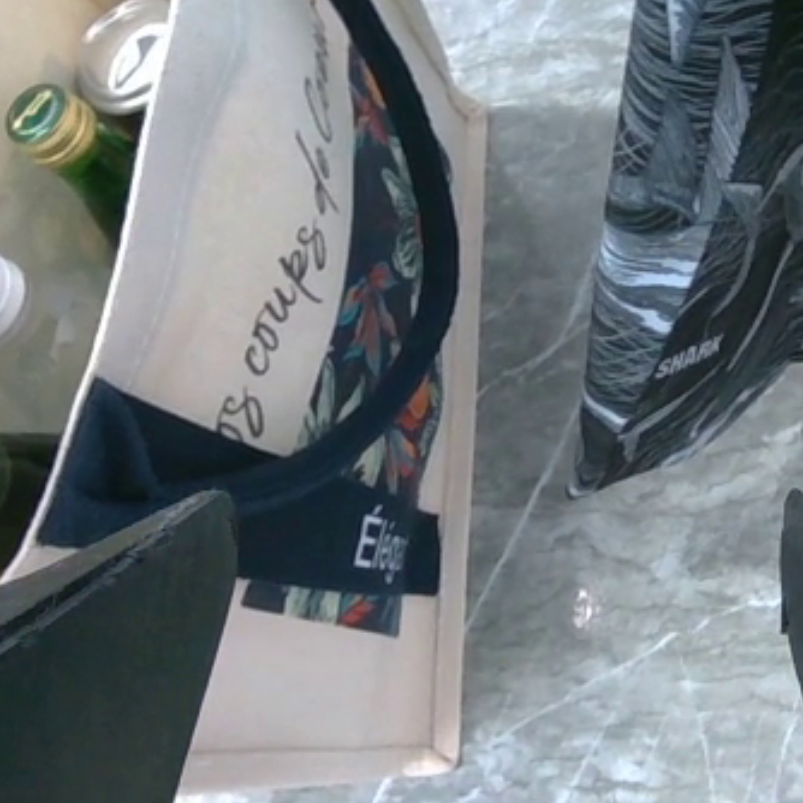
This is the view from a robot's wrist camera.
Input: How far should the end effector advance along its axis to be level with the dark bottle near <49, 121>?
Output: 20.2 cm.
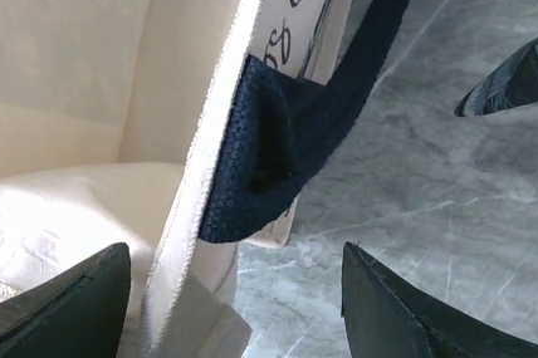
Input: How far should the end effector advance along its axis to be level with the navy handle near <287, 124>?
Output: 1.8 cm.
